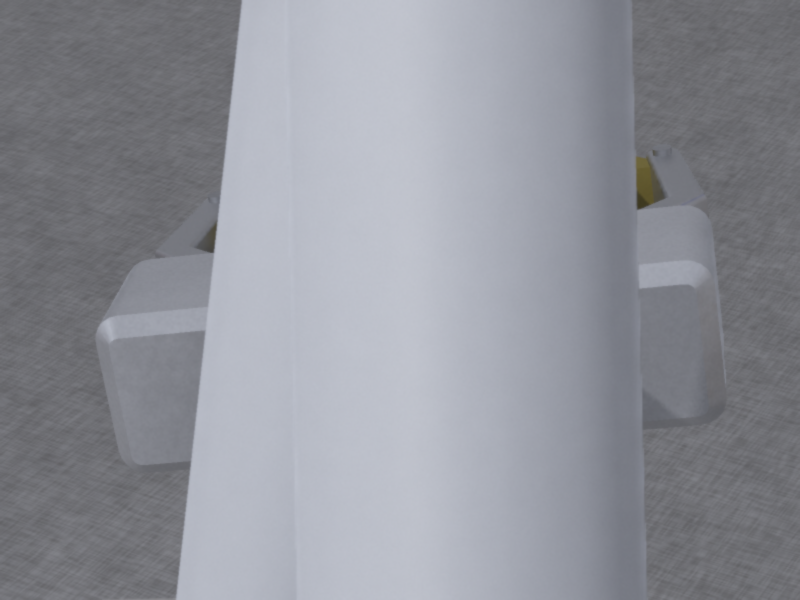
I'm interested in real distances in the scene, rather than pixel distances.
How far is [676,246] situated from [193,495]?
6.94 inches

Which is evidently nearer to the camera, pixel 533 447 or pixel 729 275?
pixel 533 447

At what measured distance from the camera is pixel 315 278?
0.279 m

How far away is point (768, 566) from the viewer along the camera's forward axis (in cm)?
168.8

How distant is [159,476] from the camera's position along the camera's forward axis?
1819 millimetres

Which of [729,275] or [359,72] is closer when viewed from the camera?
[359,72]

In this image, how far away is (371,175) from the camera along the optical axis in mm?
272

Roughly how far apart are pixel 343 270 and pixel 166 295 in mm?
221

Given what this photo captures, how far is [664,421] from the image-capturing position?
47.7cm

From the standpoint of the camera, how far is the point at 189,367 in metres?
0.483

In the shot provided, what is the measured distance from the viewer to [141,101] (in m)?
2.437

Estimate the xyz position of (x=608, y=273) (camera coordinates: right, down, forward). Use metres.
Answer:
(0.025, -0.003, 0.277)

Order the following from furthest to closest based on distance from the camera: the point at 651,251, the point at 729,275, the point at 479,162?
the point at 729,275, the point at 651,251, the point at 479,162

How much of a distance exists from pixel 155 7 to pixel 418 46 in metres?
2.427

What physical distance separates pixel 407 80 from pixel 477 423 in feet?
0.132

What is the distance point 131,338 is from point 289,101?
201 millimetres

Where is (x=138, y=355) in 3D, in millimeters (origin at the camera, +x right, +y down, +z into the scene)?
(-54, 11, 483)

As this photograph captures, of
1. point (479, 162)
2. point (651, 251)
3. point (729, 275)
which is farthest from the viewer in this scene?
point (729, 275)

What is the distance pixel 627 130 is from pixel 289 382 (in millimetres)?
55

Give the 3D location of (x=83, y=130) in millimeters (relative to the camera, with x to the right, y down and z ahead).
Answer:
(-322, -172, 2379)

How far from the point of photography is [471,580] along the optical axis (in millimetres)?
268

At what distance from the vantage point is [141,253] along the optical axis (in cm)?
214.2
